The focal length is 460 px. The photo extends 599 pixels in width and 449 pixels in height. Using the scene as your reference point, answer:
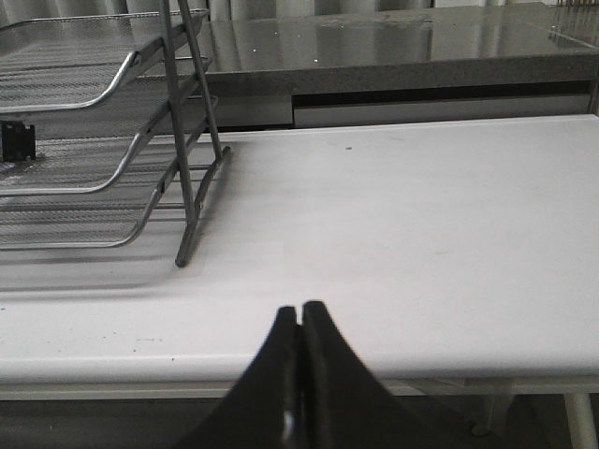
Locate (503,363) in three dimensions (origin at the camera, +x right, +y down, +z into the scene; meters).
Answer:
(0.145, 0.105, 0.326)

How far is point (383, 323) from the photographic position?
0.360 meters

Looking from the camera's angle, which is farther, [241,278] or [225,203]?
[225,203]

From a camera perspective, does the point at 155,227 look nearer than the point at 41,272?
No

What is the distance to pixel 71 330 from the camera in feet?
1.229

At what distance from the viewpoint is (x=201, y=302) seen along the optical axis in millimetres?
394

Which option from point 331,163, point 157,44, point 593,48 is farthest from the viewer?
point 593,48

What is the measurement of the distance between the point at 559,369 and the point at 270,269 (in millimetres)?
238

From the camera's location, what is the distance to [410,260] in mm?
427

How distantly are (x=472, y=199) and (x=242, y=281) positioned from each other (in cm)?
27.6

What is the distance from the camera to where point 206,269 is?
433 millimetres

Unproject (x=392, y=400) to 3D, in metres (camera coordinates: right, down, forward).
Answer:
(0.015, 0.029, 0.072)

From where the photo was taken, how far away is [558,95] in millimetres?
703

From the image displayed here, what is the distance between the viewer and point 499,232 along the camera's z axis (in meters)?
0.457

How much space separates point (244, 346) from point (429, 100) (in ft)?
1.754

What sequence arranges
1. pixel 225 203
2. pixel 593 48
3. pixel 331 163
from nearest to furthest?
pixel 225 203
pixel 331 163
pixel 593 48

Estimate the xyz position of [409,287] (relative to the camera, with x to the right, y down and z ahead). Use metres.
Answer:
(0.096, 0.063, 0.394)

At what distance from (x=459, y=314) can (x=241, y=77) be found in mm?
491

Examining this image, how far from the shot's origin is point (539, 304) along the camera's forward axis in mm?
367

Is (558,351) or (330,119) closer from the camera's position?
(558,351)

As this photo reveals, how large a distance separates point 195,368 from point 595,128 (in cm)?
64.6

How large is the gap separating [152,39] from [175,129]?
0.084m

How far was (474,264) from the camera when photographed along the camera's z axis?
416mm
